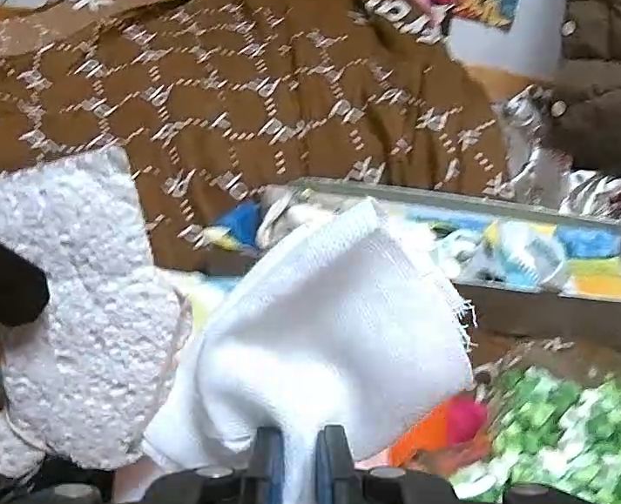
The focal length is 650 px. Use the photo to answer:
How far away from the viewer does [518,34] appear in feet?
4.057

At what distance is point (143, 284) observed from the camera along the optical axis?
0.163 metres

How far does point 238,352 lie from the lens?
0.139 m

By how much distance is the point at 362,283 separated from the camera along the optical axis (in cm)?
13.9

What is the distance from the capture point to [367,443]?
0.136 metres

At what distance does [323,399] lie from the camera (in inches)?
5.37

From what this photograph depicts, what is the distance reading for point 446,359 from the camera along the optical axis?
0.137 meters

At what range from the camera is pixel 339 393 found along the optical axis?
0.138 m

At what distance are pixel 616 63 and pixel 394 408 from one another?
3.003 ft

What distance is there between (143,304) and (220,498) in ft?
0.247

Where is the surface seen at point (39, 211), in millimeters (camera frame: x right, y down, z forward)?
(-67, -11, 153)

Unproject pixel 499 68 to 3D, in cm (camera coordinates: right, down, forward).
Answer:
(37.4, -37.5, 123.9)

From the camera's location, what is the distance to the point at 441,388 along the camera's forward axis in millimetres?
137

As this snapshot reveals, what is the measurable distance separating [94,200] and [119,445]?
6.8 centimetres

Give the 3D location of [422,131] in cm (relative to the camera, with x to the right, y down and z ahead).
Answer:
(13.4, -14.7, 77.3)

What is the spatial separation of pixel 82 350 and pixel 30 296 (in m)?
0.022
